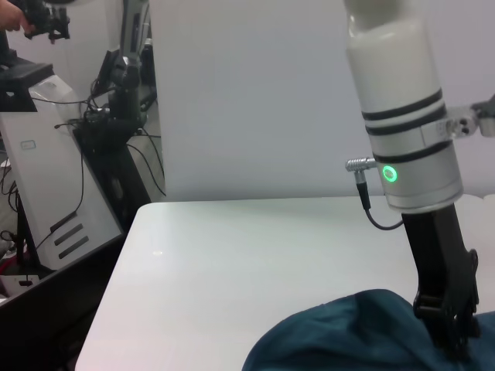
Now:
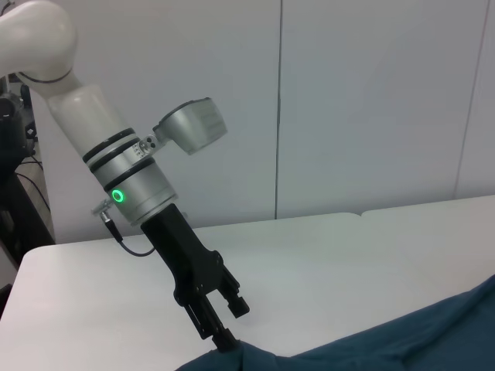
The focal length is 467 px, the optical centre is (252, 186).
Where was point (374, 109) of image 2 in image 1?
out of view
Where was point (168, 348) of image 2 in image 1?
[275, 307]
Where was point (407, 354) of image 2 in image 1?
out of view
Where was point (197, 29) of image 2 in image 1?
out of view
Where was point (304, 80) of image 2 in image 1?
[433, 48]
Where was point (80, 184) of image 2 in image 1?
[194, 146]
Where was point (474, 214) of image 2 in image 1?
out of view
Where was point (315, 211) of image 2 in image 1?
hidden
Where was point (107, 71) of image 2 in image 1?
[230, 33]
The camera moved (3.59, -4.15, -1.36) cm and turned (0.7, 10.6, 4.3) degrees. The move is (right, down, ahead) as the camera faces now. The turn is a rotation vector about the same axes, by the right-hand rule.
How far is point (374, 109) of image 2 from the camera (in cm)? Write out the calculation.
In image 1: out of view, so can't triangulate
Depth ≈ 80.6 cm
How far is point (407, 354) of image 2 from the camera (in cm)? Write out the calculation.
In image 1: out of view, so can't triangulate
Depth ≈ 52.9 cm
